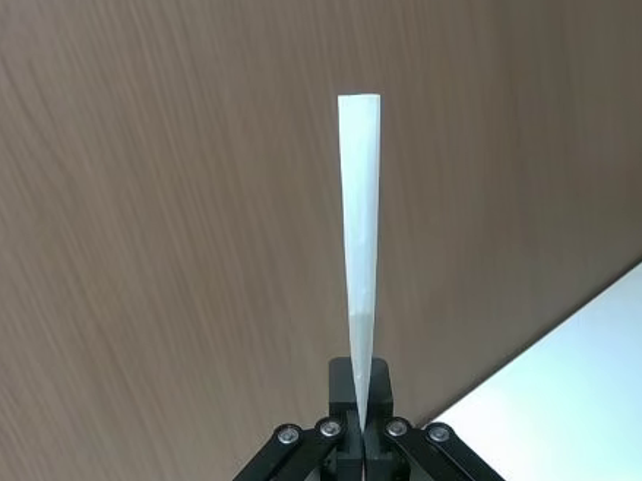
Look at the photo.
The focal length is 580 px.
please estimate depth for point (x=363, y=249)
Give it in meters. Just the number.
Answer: 0.147
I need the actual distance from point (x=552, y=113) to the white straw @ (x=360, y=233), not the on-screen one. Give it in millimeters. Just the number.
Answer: 474
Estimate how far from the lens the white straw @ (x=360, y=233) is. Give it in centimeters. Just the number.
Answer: 14.6
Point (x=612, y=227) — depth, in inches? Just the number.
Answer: 25.7
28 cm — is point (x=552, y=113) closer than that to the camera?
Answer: no
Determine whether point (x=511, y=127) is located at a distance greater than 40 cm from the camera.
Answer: yes
